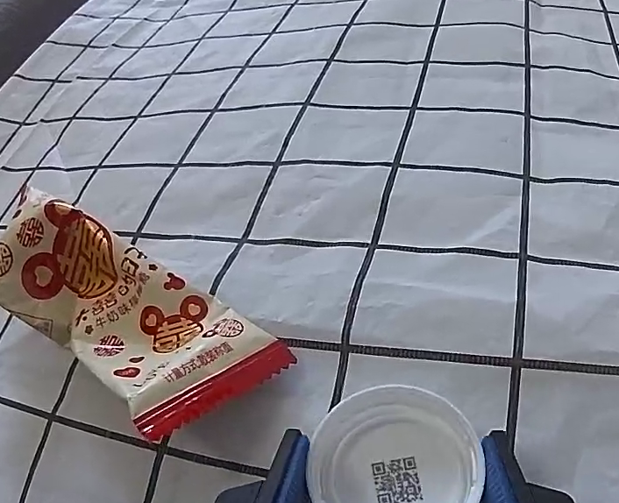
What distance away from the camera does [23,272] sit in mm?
169

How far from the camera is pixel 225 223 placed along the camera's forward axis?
0.196m

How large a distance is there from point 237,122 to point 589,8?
8.13 inches

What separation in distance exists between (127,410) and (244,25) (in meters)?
0.241

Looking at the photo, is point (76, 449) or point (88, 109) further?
point (88, 109)

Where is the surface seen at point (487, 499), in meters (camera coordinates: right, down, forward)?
(0.037, 0.053, 0.102)

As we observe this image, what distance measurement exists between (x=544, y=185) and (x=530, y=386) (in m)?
0.079

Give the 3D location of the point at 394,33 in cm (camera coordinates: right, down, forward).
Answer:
(4.0, -11.5, 26.3)

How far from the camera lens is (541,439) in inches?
4.68

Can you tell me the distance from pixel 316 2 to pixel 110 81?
133 mm

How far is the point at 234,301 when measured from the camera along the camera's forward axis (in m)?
0.167

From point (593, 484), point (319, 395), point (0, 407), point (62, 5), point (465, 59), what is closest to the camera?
point (593, 484)

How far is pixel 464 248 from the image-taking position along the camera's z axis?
16.1 centimetres

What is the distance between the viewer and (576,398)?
0.398 ft

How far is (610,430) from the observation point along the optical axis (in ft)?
0.375

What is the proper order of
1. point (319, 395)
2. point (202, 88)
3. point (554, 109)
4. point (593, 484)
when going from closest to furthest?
1. point (593, 484)
2. point (319, 395)
3. point (554, 109)
4. point (202, 88)

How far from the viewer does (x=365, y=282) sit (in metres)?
0.160

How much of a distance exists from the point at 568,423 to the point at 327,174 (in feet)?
0.398

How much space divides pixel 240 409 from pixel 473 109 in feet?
0.484

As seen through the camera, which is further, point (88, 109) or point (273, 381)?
point (88, 109)

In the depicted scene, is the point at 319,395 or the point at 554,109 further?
the point at 554,109

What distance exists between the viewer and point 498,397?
128 mm

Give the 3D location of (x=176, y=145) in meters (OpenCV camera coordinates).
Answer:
(-0.061, -0.048, 0.237)
